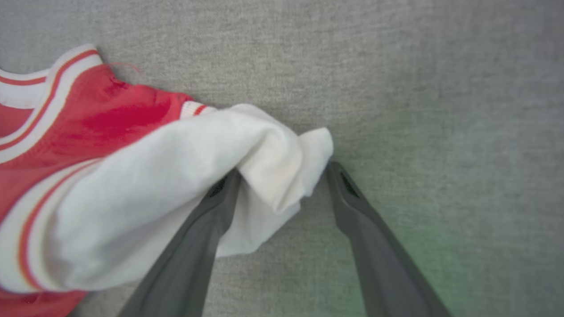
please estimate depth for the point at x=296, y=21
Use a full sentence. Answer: Looking through the camera, the point at x=296, y=21 is about 9.0 cm away.
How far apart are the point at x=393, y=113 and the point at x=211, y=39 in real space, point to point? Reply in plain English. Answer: Straight-line distance, the point at x=393, y=113 to the point at x=211, y=39: 8.7 cm.
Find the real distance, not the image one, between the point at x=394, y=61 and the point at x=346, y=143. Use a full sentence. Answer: Taking depth into account, the point at x=394, y=61 and the point at x=346, y=143 are 3.7 cm apart.
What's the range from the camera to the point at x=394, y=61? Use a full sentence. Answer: The distance from the camera to the point at x=394, y=61 is 8.4 cm.
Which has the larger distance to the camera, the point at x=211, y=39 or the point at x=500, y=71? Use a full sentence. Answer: Measured from the camera, the farther of the point at x=211, y=39 and the point at x=500, y=71 is the point at x=211, y=39.
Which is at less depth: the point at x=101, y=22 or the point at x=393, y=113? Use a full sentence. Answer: Comparing the point at x=101, y=22 with the point at x=393, y=113, the nearer to the camera is the point at x=393, y=113.
